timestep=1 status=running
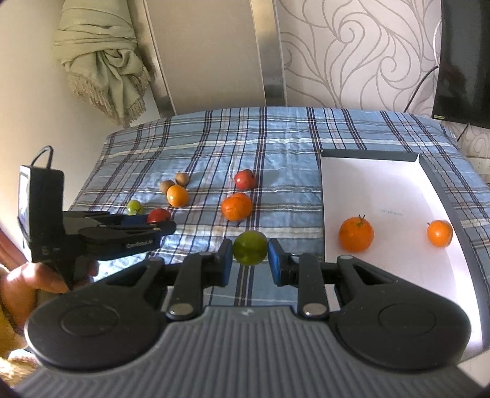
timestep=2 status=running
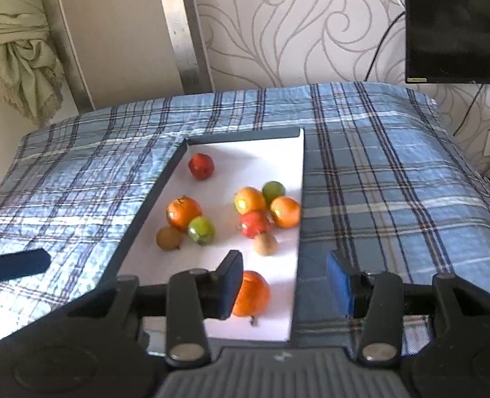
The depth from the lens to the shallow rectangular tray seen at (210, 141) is 46 cm.
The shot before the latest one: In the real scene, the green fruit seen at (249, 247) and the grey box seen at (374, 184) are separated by 25 cm, point to point.
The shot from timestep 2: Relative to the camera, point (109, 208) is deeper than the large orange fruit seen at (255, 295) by 19 cm.
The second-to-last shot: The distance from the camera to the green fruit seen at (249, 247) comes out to 14 cm.
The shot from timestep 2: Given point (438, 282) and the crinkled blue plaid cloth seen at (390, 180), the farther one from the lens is the crinkled blue plaid cloth seen at (390, 180).
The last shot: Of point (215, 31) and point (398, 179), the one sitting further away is point (215, 31).
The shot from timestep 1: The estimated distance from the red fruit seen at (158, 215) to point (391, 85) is 69 cm.
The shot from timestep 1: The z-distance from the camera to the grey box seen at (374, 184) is 30 cm.
